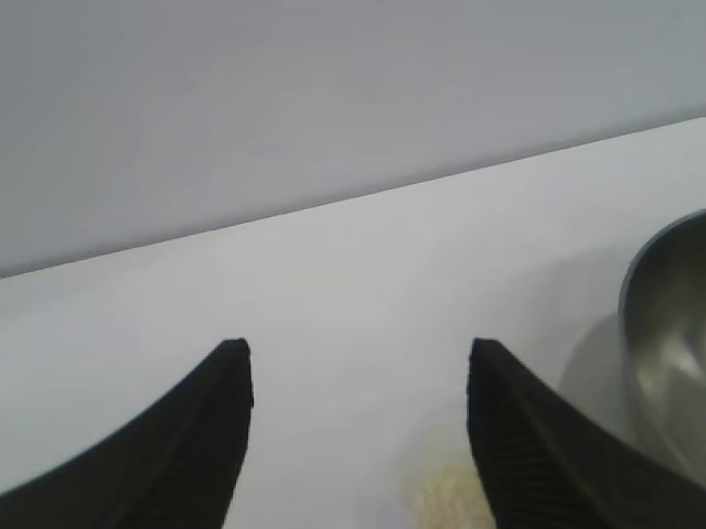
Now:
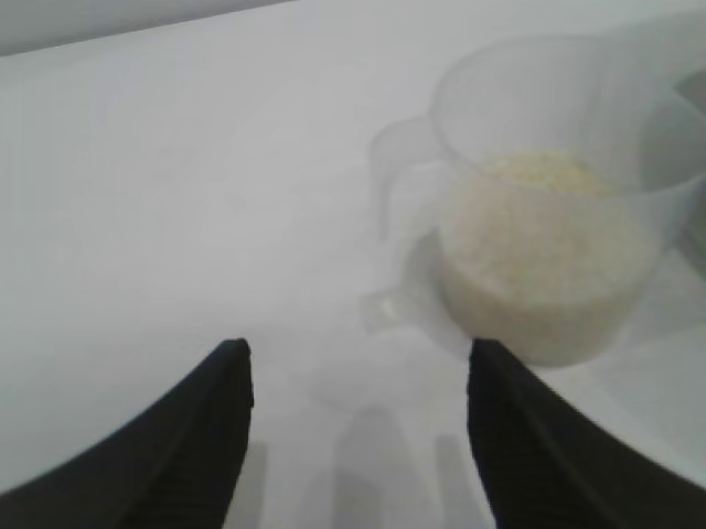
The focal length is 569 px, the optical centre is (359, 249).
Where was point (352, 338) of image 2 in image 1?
out of view
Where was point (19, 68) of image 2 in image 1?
[47, 293]
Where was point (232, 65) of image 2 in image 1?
[230, 293]
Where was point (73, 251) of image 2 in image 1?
hidden
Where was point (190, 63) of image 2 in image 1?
[194, 289]
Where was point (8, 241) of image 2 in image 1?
hidden
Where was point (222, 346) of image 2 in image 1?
on the gripper
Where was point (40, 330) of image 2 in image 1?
out of view
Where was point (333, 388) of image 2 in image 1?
out of view
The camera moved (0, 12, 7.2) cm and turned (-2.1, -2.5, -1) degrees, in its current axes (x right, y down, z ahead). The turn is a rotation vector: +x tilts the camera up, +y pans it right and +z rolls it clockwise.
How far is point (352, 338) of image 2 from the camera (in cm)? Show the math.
Same point in image 1: out of view, so can't triangulate
Depth by eye ≈ 20.3 cm
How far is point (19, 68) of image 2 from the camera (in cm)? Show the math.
Same point in image 1: (47, 293)
Lens distortion: small
Corrected for the turn = (47, 293) rotated by (2.1, 2.5, 1) degrees = (79, 266)
Disparity in y = 266 - 68 = 198 px
Pixels from centre = 266 - 249 = 17 px
Depth = (focal length × move down - pixels from centre × move ahead) / disparity = (569 × 12 - 17 × 7.2) / 198 = (6828 - 122.4) / 198 = 6705.6 / 198 = 33.9 cm
